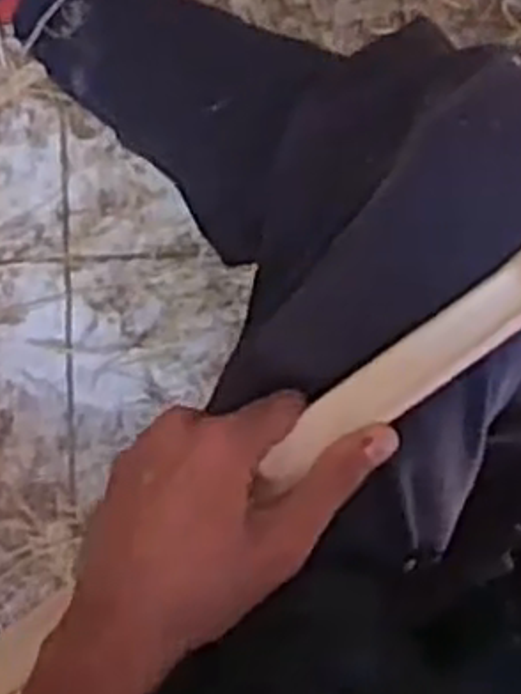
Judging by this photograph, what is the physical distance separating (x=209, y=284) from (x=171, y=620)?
0.579 metres

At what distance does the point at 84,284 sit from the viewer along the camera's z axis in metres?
1.047

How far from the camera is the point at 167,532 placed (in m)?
0.496

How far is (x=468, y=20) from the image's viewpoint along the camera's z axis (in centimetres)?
106.5

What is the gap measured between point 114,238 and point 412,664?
613 millimetres

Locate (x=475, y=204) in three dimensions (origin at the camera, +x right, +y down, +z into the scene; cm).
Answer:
(10.3, -6.8, 56.5)

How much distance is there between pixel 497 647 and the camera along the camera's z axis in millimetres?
513

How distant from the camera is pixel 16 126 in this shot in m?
1.056

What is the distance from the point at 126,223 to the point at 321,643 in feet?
1.981

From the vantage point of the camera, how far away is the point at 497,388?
0.541m

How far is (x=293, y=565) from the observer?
0.510 metres

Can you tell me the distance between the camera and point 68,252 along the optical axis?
1048 millimetres

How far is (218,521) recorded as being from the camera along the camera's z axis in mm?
498

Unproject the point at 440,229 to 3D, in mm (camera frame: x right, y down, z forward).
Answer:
(87, -57, 575)

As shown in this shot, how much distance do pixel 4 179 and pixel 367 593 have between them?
0.661m

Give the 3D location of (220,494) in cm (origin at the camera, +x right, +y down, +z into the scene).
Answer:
(-1.7, 6.2, 50.0)

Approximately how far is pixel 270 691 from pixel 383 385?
0.468 ft

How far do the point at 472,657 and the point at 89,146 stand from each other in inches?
26.59
